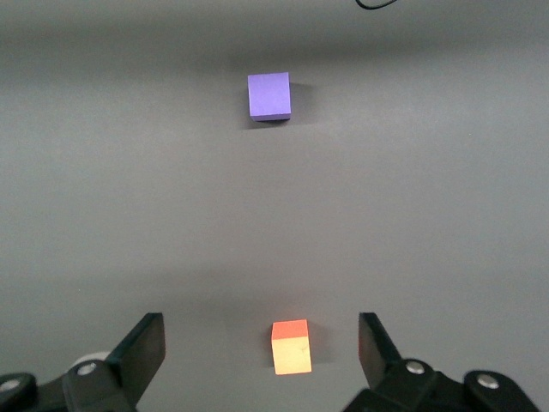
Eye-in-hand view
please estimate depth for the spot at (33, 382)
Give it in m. 0.100
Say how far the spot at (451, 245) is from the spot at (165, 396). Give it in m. 0.591
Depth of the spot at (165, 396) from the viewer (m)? 0.620
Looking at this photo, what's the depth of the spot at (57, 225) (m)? 0.591
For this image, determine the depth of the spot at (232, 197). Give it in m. 0.573
